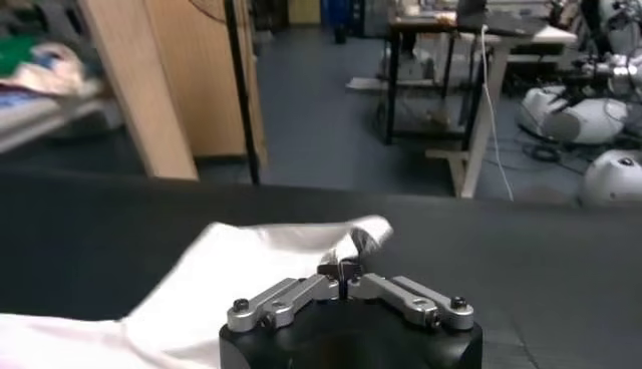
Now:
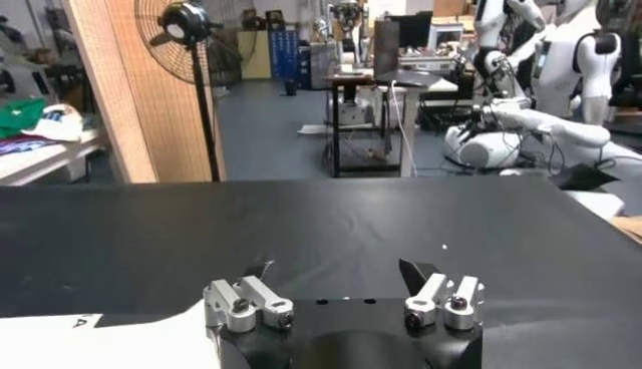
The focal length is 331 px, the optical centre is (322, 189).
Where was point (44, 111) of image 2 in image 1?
[34, 54]
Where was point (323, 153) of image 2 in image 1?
[374, 114]
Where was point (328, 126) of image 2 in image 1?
[382, 81]
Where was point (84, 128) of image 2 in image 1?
[86, 78]
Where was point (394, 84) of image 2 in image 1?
[485, 31]
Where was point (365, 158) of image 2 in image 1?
[422, 122]
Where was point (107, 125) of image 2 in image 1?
[111, 75]
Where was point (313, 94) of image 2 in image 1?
[366, 43]
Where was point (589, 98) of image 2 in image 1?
out of view
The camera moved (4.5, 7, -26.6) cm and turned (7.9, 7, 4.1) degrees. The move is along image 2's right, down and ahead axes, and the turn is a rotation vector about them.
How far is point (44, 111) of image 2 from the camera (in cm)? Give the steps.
In image 1: (34, 54)
Lens distortion: small
Without the rotation = (34, 54) rotated by (-7.9, -7, -4.1) degrees = (-39, 115)
Disparity in x = -39 - 44 = -83 px
Pixels from centre = -39 - 322 = -361 px
Depth = (focal length * move right - pixels from centre * move ahead) / disparity = (331 * 4.5 - (-361) * (-26.6)) / (-83) = (1489.5 - 9602.6) / (-83) = -8113.1 / (-83) = 97.7 cm
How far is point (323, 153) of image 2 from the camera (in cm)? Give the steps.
In image 1: (374, 114)
Lens distortion: small
Without the rotation = (374, 114) rotated by (-7.9, -7, -4.1) degrees = (329, 159)
Disparity in x = 329 - 323 = 6 px, too small to triangulate
Depth by eye: about 306.9 cm
